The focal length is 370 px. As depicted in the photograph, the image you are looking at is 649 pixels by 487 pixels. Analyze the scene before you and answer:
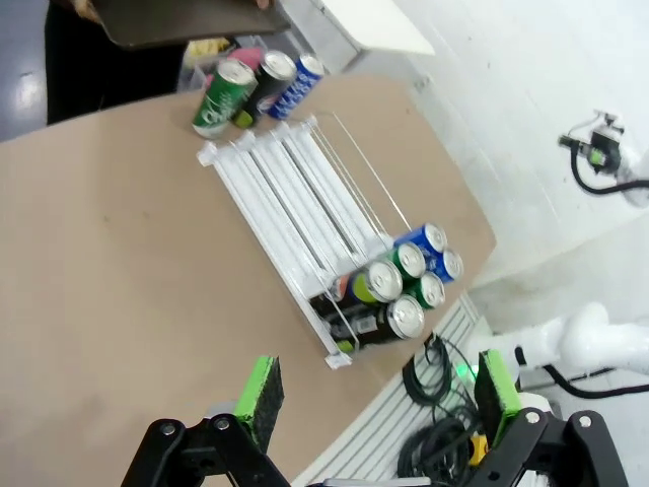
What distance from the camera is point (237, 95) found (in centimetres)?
46.7

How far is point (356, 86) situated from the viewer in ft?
2.735

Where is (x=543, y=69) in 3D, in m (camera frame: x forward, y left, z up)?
(1.407, -1.058, 0.859)

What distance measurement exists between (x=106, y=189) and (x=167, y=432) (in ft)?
1.404

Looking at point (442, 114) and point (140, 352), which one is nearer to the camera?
point (140, 352)

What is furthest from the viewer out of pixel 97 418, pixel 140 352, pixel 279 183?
pixel 279 183

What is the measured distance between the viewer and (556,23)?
126.4 centimetres

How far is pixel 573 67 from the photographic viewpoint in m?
1.302

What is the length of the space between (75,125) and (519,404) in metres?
0.568

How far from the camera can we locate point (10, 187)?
342mm

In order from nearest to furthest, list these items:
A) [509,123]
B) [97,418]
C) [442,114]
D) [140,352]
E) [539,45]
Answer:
1. [97,418]
2. [140,352]
3. [539,45]
4. [509,123]
5. [442,114]

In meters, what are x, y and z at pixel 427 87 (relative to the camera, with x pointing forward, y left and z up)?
(1.851, -0.574, 0.883)

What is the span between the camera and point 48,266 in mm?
350

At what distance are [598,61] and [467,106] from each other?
2.490 ft

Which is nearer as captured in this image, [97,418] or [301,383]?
[97,418]

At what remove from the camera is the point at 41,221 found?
359mm

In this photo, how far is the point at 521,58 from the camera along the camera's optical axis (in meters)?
1.454

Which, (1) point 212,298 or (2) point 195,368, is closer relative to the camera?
(2) point 195,368

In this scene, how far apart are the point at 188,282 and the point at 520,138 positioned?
1.758m

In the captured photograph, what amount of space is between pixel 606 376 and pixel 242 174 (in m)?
2.032

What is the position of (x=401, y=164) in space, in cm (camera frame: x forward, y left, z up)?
(81.6, -17.7, 19.0)

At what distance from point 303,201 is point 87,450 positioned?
0.480 metres

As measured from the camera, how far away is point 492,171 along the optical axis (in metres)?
1.797
